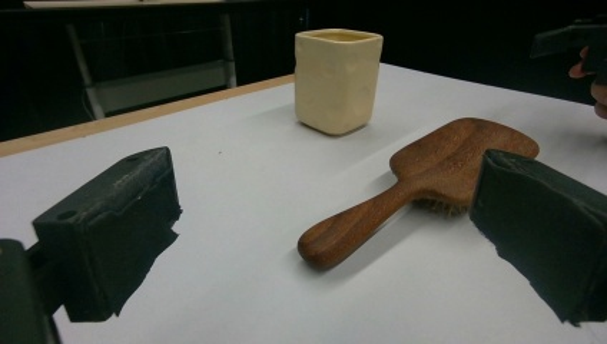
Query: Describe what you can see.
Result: A wooden hairbrush lies bristles-down on a white table near a cream-coloured, squarish cup, with dark gripper jaws in the foreground and part of a hand by another dark object at the right edge.
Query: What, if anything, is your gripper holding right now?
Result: My gripper isn't holding anything; its jaws are open.
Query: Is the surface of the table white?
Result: Yes, it's white.
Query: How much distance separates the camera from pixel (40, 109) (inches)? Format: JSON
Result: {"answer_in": 53.2}
